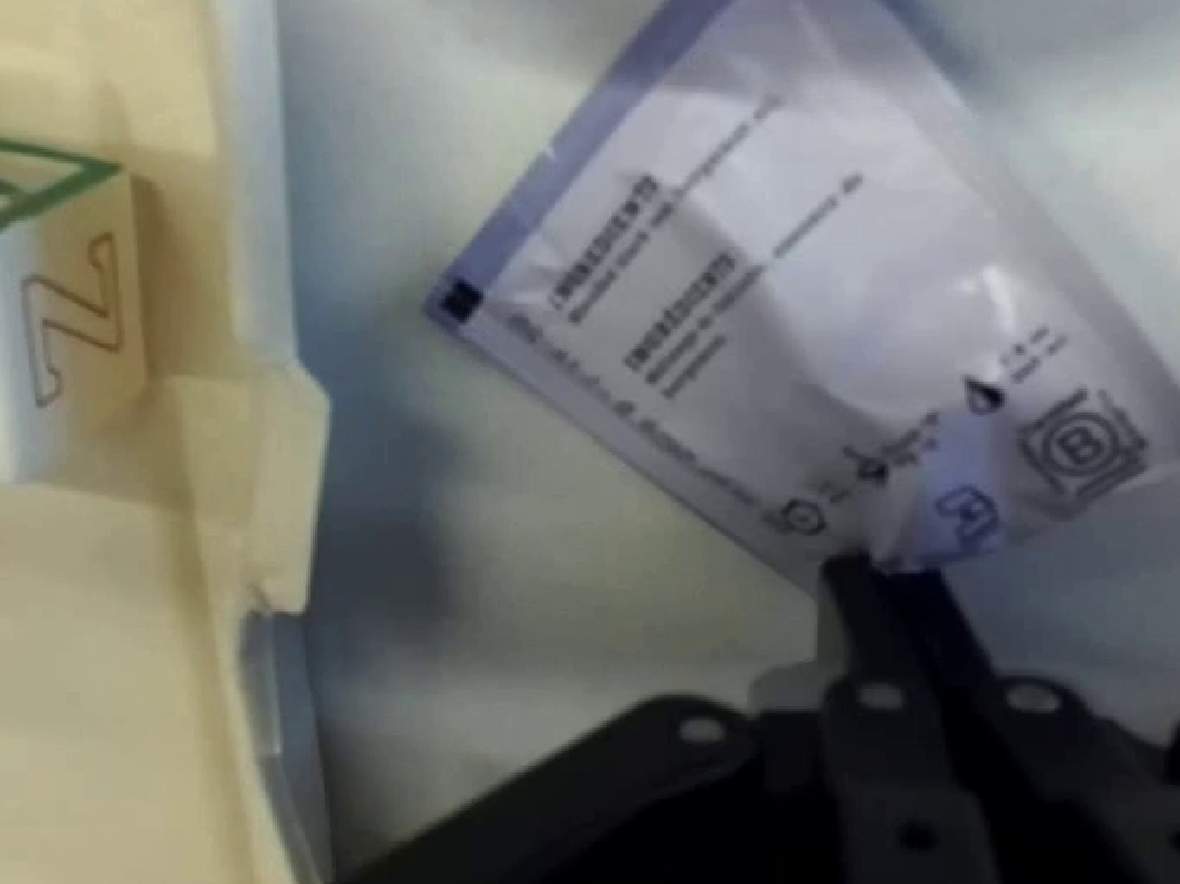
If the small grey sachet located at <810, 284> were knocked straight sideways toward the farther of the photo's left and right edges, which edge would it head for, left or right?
left
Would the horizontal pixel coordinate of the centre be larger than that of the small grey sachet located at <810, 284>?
no
